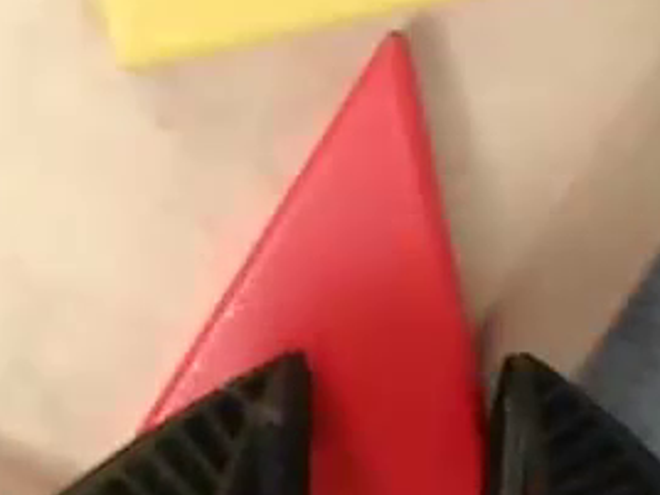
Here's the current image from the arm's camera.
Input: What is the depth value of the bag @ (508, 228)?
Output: This photo doesn't show any bag.
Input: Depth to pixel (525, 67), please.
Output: The camera is 121 millimetres from pixel (525, 67).
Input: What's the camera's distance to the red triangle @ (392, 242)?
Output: It's roughly 117 millimetres from the lens.
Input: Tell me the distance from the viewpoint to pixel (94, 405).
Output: 134 millimetres, roughly.
